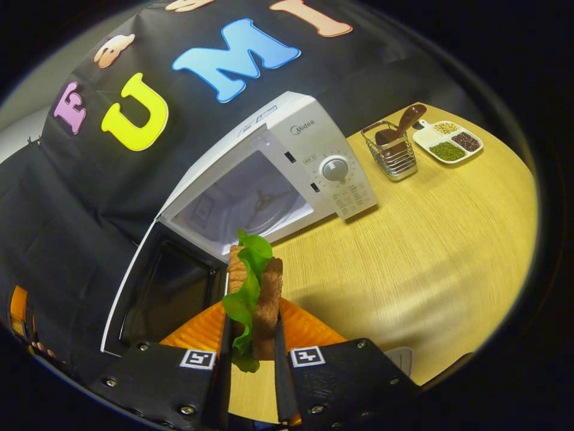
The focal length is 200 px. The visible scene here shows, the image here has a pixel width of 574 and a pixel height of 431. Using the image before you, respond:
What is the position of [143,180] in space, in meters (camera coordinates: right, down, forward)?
(-0.590, -0.175, 0.624)

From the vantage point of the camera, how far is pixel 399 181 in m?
0.34

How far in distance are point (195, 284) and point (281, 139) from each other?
0.34 meters

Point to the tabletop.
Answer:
[434,251]

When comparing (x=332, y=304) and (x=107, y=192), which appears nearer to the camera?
(x=332, y=304)

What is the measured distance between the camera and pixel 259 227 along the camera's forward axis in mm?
429

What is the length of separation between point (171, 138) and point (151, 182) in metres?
0.24

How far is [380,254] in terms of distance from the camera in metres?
0.28

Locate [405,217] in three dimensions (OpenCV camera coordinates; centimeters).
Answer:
(20.9, 0.3, 28.9)

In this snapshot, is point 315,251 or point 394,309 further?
point 315,251

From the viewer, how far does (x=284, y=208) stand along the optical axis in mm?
426

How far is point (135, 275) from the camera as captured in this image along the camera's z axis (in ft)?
0.73

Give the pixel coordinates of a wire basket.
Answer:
(394, 154)

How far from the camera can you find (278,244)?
0.42 m

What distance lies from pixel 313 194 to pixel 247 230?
191 mm

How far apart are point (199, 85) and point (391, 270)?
0.74 m

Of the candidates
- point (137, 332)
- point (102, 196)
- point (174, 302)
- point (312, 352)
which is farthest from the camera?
point (102, 196)

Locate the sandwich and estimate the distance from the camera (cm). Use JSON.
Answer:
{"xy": [255, 287], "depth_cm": 11.1}

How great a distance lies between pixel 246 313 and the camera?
100 mm

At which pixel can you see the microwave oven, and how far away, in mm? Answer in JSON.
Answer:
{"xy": [285, 173], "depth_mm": 314}

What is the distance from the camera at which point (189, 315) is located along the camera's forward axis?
0.892 ft
